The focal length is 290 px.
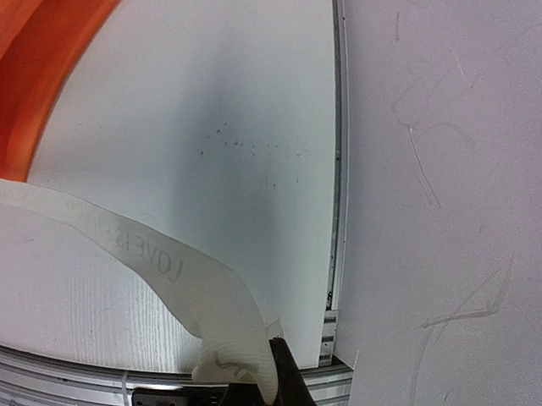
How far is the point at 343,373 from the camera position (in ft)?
1.14

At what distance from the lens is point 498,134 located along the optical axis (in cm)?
17.9

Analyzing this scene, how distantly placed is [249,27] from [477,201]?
35.4 cm

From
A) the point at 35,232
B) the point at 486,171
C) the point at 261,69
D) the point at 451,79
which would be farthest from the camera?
the point at 261,69

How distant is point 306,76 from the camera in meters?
0.38

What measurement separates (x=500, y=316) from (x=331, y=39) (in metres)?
0.42

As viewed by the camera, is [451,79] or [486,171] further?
[451,79]

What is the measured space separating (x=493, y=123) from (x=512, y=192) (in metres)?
0.06

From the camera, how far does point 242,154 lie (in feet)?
1.13

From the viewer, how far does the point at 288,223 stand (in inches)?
13.97

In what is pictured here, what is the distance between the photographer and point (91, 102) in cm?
29.9

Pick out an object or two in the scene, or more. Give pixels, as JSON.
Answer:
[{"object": "ribbon", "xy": [152, 250]}]

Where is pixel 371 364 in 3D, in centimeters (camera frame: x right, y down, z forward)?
(13.0, 19.8, 30.4)

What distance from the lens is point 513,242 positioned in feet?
0.54

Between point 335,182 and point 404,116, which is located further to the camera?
point 335,182

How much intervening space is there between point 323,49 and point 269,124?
158 mm

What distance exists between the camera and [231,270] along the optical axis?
1.088ft

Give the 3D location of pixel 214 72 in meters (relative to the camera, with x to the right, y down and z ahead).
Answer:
(-0.064, -0.167, 0.342)
